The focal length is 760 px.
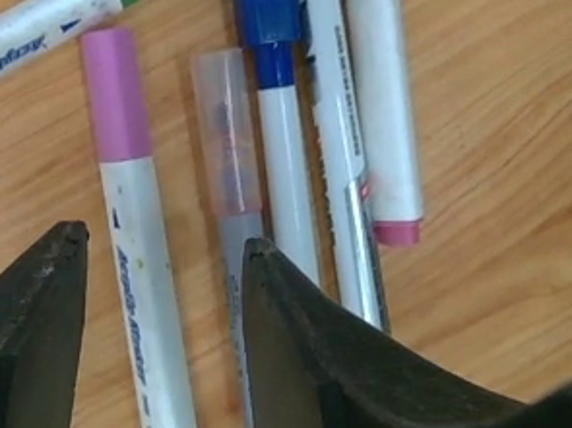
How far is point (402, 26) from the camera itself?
18.1 cm

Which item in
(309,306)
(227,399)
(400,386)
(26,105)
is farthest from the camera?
(227,399)

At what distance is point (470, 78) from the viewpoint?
7.78 inches

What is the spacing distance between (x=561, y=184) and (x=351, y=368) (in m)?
0.139

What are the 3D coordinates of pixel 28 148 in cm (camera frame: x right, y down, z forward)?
(-6.2, -1.6, 17.4)

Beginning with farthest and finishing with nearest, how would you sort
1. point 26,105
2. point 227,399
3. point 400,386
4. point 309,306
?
1. point 227,399
2. point 26,105
3. point 309,306
4. point 400,386

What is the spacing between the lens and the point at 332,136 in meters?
0.181

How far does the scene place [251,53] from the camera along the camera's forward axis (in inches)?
7.16

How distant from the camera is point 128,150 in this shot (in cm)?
17.2

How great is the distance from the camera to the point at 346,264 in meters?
0.186

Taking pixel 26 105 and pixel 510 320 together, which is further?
pixel 510 320

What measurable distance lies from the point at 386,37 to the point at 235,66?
0.036 m

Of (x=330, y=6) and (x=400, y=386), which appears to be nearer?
(x=400, y=386)

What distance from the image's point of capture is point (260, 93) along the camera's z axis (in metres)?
0.178

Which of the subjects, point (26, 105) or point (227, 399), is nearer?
point (26, 105)

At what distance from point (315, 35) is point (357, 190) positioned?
38 millimetres

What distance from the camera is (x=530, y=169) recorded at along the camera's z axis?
0.204 meters

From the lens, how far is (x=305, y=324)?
0.098m

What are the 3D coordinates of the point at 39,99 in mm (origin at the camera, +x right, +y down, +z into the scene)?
(-59, -27, 174)

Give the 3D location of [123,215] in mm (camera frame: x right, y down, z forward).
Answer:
(-38, 0, 175)

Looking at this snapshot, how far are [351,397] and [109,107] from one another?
4.57 inches

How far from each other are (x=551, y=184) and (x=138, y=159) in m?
0.106

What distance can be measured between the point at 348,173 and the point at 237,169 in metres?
0.026
